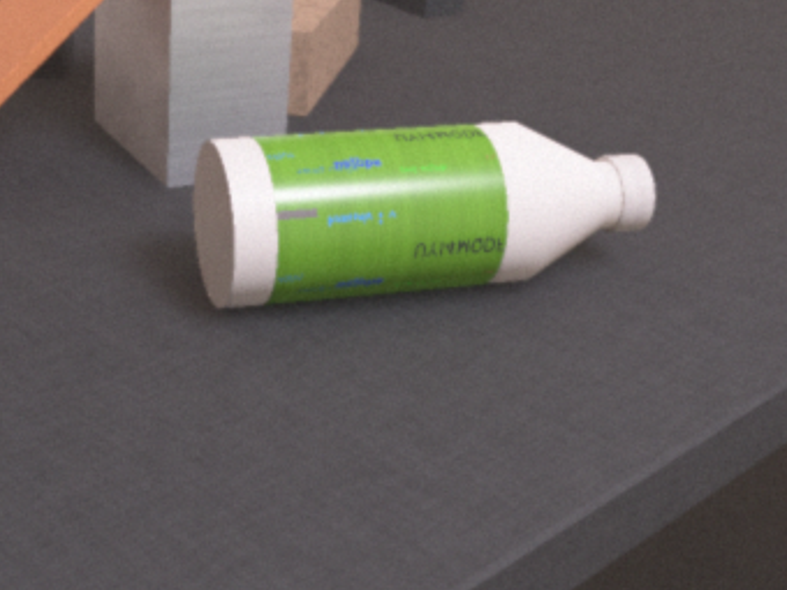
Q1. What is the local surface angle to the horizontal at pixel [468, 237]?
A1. 88°

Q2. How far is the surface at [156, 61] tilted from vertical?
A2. 0°

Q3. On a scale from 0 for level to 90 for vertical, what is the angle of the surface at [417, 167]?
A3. 36°

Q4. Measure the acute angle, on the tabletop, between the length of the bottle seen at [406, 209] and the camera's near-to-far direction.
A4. 67°

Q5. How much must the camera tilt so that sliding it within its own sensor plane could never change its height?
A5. 63°

